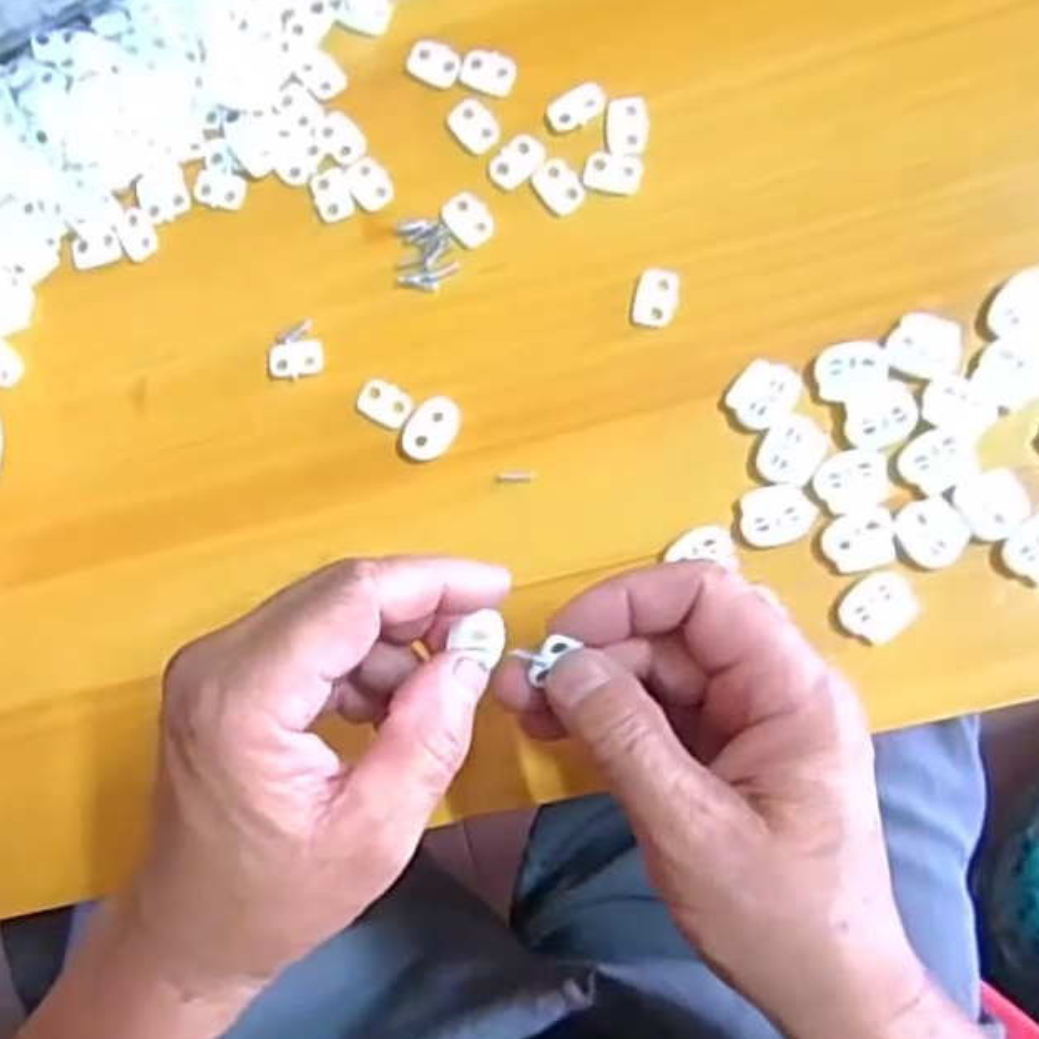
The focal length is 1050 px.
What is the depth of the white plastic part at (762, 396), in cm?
35.4
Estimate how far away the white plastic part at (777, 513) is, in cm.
35.1
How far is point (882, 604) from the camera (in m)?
0.342
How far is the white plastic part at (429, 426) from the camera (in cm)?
37.8
